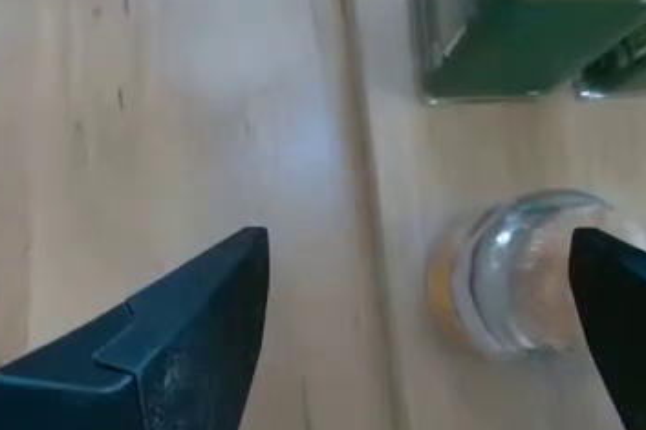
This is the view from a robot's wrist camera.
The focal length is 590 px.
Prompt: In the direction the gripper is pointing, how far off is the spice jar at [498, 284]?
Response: roughly 1.8 centimetres

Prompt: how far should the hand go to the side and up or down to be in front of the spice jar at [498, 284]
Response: right by 1.9 centimetres, down by 1.9 centimetres

